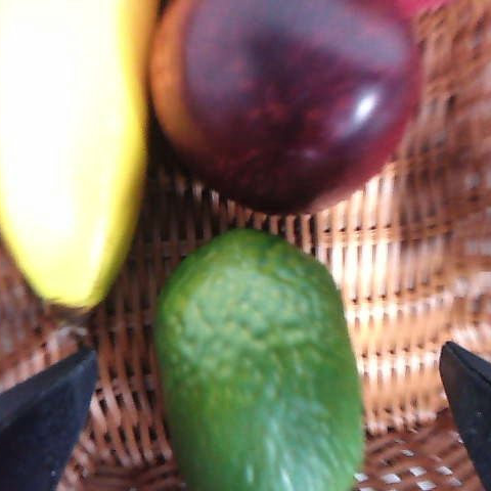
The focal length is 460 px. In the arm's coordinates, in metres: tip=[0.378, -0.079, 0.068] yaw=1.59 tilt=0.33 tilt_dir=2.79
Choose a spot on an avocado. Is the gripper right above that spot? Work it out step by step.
Avocado: at (257, 359)
Spot straight below the gripper: (274, 357)
Error right in the image ≈ -0.007 m
Error up in the image ≈ 0.005 m
Image right, in the arm's axes = (cos(yaw), sin(yaw)) = (cos(1.59), sin(1.59)) = (-0.019, 1.000)
Image up, in the arm's axes = (-sin(yaw), cos(yaw)) = (-1.000, -0.019)
Move = error right · image right + error up · image up = -0.007 · (-0.019, 1.000) + 0.005 · (-1.000, -0.019) = (-0.005, -0.007) m
New position = tip + move = (0.378, -0.079) + (-0.005, -0.007) = (0.373, -0.086) m
Distance to move = √((-0.005)² + (-0.007)²) = 0.009 m
Lined up (within 0.02 m)? 0.009 < 0.02, so yes
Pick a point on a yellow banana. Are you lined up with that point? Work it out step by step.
Yellow banana: at (58, 143)
Spot straight below the gripper: (274, 357)
Error right in the image ≈ -0.052 m
Error up in the image ≈ 0.054 m
Image right, in the arm's axes = (cos(yaw), sin(yaw)) = (cos(1.59), sin(1.59)) = (-0.019, 1.000)
Image up, in the arm's axes = (-sin(yaw), cos(yaw)) = (-1.000, -0.019)
Move = error right · image right + error up · image up = -0.052 · (-0.019, 1.000) + 0.054 · (-1.000, -0.019) = (-0.053, -0.053) m
New position = tip + move = (0.378, -0.079) + (-0.053, -0.053) = (0.325, -0.132) m
Distance to move = √((-0.053)² + (-0.053)²) = 0.075 m
Lined up (within 0.02 m)? 0.075 ≥ 0.02, so no
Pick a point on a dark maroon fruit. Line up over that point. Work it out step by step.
Dark maroon fruit: at (284, 92)
Spot straight below the gripper: (274, 357)
Error right in the image ≈ -0.001 m
Error up in the image ≈ 0.062 m
Image right, in the arm's axes = (cos(yaw), sin(yaw)) = (cos(1.59), sin(1.59)) = (-0.019, 1.000)
Image up, in the arm's axes = (-sin(yaw), cos(yaw)) = (-1.000, -0.019)
Move = error right · image right + error up · image up = -0.001 · (-0.019, 1.000) + 0.062 · (-1.000, -0.019) = (-0.062, -0.002) m
New position = tip + move = (0.378, -0.079) + (-0.062, -0.002) = (0.316, -0.081) m
Distance to move = √((-0.062)² + (-0.002)²) = 0.062 m
Lined up to begin with (within 0.02 m)? 0.062 ≥ 0.02, so no
